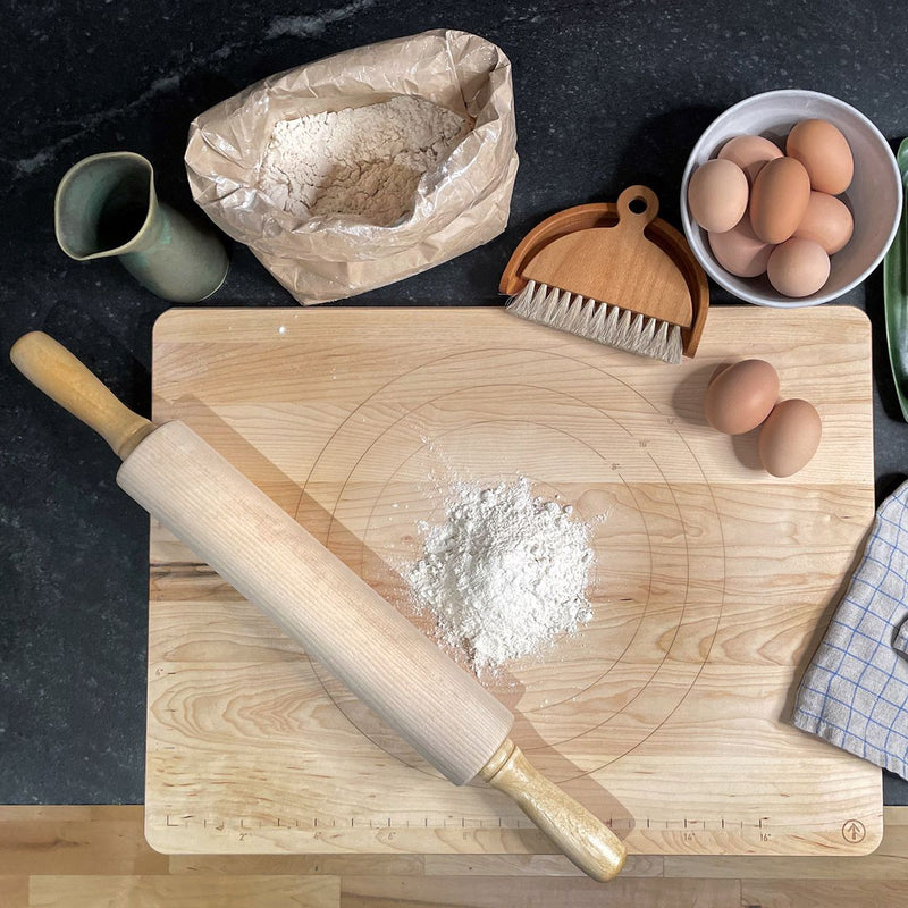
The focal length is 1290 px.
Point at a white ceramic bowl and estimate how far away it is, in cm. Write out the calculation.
Pixel: (860, 195)
Edges: (742, 102), (869, 272)
Size in pixels = √((869 − 742)² + (272 − 102)²) = 212 px
Physical size ≈ 13.9 cm
Depth = focal length × physical size / size in pixels = 1290 × 13.9 / 212 = 84.6 cm
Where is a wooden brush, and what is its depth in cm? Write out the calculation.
Pixel: (611, 277)
Edges: (515, 250), (708, 304)
Size in pixels = √((708 − 515)² + (304 − 250)²) = 200 px
Physical size ≈ 13.5 cm
Depth = focal length × physical size / size in pixels = 1290 × 13.5 / 200 = 87.1 cm
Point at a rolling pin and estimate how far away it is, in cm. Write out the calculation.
Pixel: (319, 604)
Edges: (19, 341), (619, 867)
Size in pixels = √((619 − 19)² + (867 − 341)²) = 798 px
Physical size ≈ 49.6 cm
Depth = focal length × physical size / size in pixels = 1290 × 49.6 / 798 = 80.2 cm
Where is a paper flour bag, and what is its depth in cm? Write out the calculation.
Pixel: (373, 154)
Edges: (203, 209), (512, 118)
Size in pixels = √((512 − 203)² + (209 − 118)²) = 322 px
Physical size ≈ 20.6 cm
Depth = focal length × physical size / size in pixels = 1290 × 20.6 / 322 = 82.5 cm
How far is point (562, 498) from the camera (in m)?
0.87
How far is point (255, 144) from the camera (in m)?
0.83
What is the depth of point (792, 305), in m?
0.84
